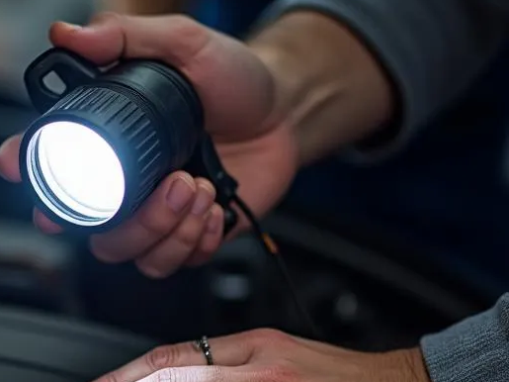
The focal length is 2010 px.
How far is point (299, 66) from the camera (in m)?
1.405
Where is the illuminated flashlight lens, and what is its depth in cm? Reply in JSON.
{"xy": [76, 172], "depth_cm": 123.7}
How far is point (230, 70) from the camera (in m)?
1.310
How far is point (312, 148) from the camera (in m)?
1.428
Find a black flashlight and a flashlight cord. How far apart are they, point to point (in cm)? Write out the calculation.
Black flashlight: pixel (114, 139), depth ≈ 115.3 cm
Flashlight cord: pixel (279, 263), depth ≈ 129.7 cm
Offset in the image plane ≈ 13.5 cm
Depth offset = 129.7 - 115.3 = 14.4 cm
Total distance = √(offset in the image plane² + depth offset²) = √(13.5² + 14.4²) = 19.7 cm
